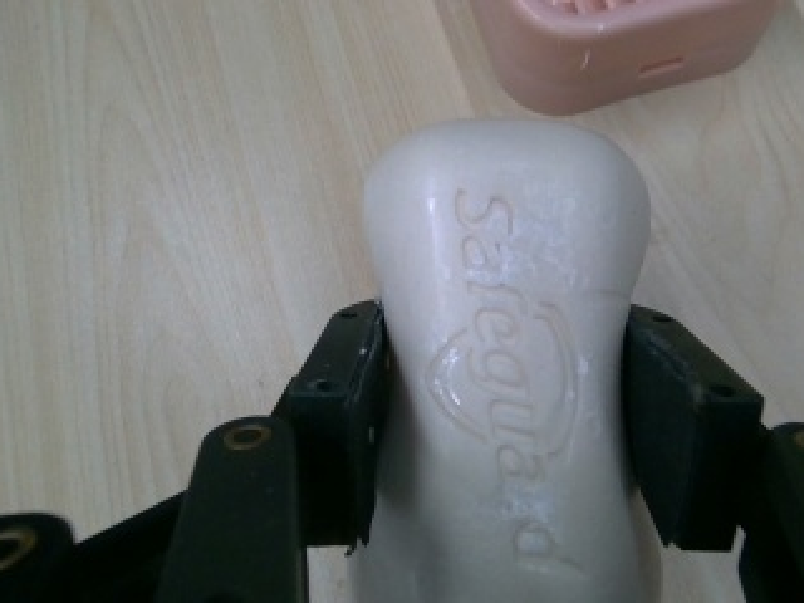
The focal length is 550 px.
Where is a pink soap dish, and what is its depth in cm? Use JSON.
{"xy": [584, 54], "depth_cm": 14.8}
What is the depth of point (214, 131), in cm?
17.4
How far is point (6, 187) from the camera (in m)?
0.173
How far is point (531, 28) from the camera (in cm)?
14.2
